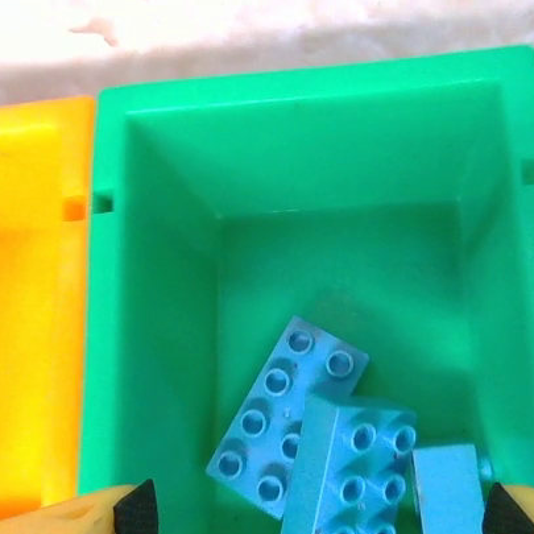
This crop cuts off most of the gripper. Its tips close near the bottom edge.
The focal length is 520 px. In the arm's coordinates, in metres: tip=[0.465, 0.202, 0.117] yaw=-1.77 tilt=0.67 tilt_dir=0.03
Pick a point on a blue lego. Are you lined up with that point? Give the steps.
Blue lego: pixel (252, 462)
Spot straight below the gripper: (353, 476)
Error right in the picture ≈ -0.037 m
Error up in the picture ≈ 0.002 m
Picture right, in the arm's axes = (cos(yaw), sin(yaw)) = (cos(-1.77), sin(-1.77)) = (-0.198, -0.980)
Picture up, in the arm's axes = (-sin(yaw), cos(yaw)) = (0.980, -0.198)
Move = error right × picture right + error up × picture up = -0.037 × (-0.198, -0.980) + 0.002 × (0.980, -0.198) = (0.009, 0.036) m
New position = tip + move = (0.465, 0.202) + (0.009, 0.036) = (0.474, 0.238) m
Distance to move = √(0.009² + 0.036²) = 0.037 m
Lined up (within 0.02 m)? 0.037 ≥ 0.02, so no
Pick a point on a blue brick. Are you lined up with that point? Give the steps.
Blue brick: pixel (448, 488)
Spot straight below the gripper: (353, 476)
Error right in the picture ≈ 0.027 m
Error up in the picture ≈ -0.005 m
Picture right, in the arm's axes = (cos(yaw), sin(yaw)) = (cos(-1.77), sin(-1.77)) = (-0.198, -0.980)
Picture up, in the arm's axes = (-sin(yaw), cos(yaw)) = (0.980, -0.198)
Move = error right × picture right + error up × picture up = 0.027 × (-0.198, -0.980) + (-0.005) × (0.980, -0.198) = (-0.010, -0.025) m
New position = tip + move = (0.465, 0.202) + (-0.010, -0.025) = (0.455, 0.177) m
Distance to move = √((-0.010)² + (-0.025)²) = 0.027 m
Lined up (within 0.02 m)? 0.027 ≥ 0.02, so no
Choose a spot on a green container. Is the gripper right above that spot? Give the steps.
Green container: pixel (372, 199)
Spot straight below the gripper: (353, 476)
Error right in the picture ≈ 0.005 m
Error up in the picture ≈ 0.101 m
Picture right, in the arm's axes = (cos(yaw), sin(yaw)) = (cos(-1.77), sin(-1.77)) = (-0.198, -0.980)
Picture up, in the arm's axes = (-sin(yaw), cos(yaw)) = (0.980, -0.198)
Move = error right × picture right + error up × picture up = 0.005 × (-0.198, -0.980) + 0.101 × (0.980, -0.198) = (0.098, -0.025) m
New position = tip + move = (0.465, 0.202) + (0.098, -0.025) = (0.563, 0.177) m
Distance to move = √(0.098² + (-0.025)²) = 0.101 m
Lined up (within 0.02 m)? 0.101 ≥ 0.02, so no
